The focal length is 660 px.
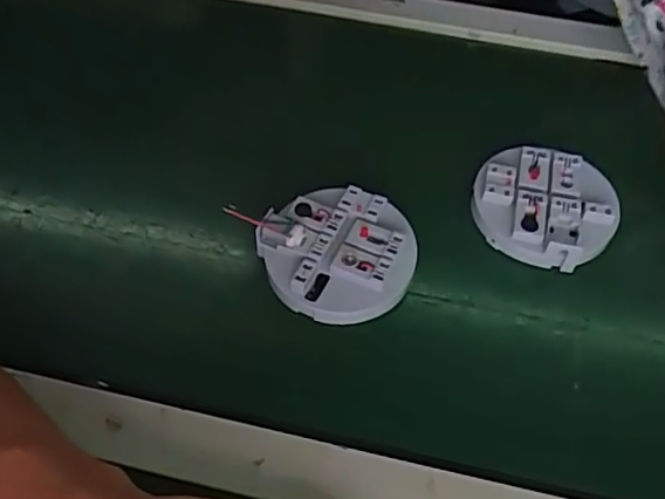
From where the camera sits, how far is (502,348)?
0.919m

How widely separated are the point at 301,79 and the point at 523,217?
349 millimetres

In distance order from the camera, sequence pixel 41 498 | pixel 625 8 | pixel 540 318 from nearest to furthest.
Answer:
pixel 41 498, pixel 625 8, pixel 540 318

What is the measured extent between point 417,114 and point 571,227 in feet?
0.996

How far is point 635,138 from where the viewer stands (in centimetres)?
58.5

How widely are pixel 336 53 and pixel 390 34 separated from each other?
0.066 meters

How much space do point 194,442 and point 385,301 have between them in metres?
0.147

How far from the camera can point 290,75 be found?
0.732 metres

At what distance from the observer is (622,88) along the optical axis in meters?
0.587

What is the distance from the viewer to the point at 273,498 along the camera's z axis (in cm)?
36.8

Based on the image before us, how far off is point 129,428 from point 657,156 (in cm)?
46.2

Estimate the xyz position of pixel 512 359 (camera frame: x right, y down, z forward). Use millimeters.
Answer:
(249, 151, 915)

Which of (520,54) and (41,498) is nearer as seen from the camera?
(41,498)

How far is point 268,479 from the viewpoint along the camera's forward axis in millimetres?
373

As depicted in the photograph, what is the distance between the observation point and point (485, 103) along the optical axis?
0.690 metres

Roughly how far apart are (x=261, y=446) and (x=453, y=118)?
0.458 meters

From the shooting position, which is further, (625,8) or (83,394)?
(625,8)

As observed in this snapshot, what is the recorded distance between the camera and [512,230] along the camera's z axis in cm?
47.4

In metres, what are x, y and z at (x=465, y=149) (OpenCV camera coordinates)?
(0.154, -0.116, 0.767)

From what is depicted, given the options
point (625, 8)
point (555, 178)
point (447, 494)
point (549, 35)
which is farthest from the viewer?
point (549, 35)

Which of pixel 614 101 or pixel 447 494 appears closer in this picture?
pixel 447 494

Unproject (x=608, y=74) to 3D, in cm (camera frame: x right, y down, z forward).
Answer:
(25.0, -15.8, 59.8)

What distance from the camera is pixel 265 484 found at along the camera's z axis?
0.372m
